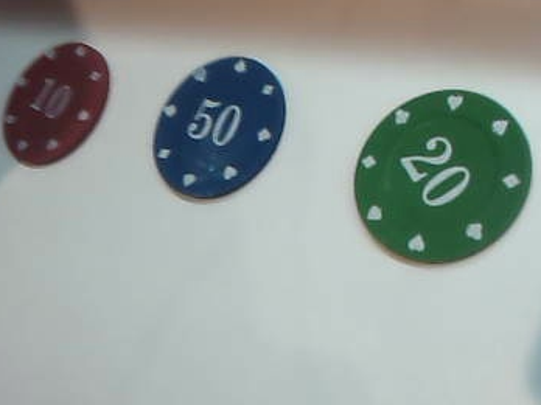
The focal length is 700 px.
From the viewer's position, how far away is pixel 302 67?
174 mm

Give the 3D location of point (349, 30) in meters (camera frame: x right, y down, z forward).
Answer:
(0.019, -0.042, 0.170)

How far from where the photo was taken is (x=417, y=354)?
133 mm

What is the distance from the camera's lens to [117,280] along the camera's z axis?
0.594ft

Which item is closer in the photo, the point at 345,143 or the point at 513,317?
the point at 513,317

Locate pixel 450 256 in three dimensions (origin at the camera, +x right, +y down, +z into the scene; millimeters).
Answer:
(35, 11, 136)

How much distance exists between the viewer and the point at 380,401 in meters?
0.134

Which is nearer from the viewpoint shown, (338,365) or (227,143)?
(338,365)

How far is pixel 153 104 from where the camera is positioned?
196 millimetres

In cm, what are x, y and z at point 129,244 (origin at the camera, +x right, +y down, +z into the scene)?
(-3.5, 1.0, 18.3)

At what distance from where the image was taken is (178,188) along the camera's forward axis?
0.179 metres

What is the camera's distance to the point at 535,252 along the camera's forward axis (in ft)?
0.420

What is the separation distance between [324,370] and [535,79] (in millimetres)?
74

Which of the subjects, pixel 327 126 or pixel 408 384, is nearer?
pixel 408 384

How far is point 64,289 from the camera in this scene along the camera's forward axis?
190 millimetres

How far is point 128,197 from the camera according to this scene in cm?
18.9

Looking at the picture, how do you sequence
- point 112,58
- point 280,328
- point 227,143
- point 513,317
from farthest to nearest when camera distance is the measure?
point 112,58, point 227,143, point 280,328, point 513,317

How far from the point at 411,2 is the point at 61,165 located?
0.350 ft

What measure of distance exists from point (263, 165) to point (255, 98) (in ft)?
0.061

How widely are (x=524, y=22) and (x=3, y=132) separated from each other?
0.154 m

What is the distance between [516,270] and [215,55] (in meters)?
0.101

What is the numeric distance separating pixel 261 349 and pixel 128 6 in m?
0.116

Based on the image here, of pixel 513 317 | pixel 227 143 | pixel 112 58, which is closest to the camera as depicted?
pixel 513 317
